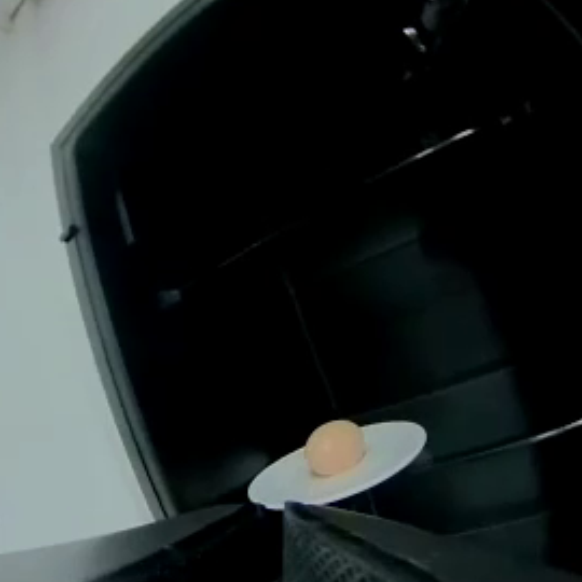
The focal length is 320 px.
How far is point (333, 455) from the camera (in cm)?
24.7
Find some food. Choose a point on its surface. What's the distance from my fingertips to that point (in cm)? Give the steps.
Where the fingertips would meet: at (244, 491), depth ~ 10.7 cm
Food: at (333, 447), depth ~ 24.8 cm
Ahead = object depth - fingertip depth = 24.8 - 10.7 = 14.1 cm
Right of the fingertips ~ 6.1 cm
Down from the fingertips ~ 3.4 cm
Straight-line distance = sqrt(ahead**2 + right**2 + down**2) = sqrt(14.1**2 + 6.1**2 + 3.4**2) = 15.7 cm
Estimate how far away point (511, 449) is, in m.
0.35
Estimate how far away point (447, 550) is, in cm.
6.2
